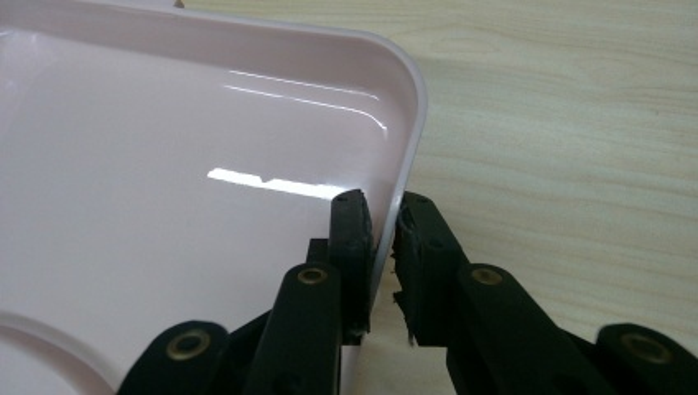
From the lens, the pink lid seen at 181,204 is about 184 mm away.
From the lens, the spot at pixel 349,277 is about 80 mm away.
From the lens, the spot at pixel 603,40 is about 183 mm away.
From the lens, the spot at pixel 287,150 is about 173 mm away.
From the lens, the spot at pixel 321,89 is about 171 mm away.
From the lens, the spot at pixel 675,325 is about 162 mm away.
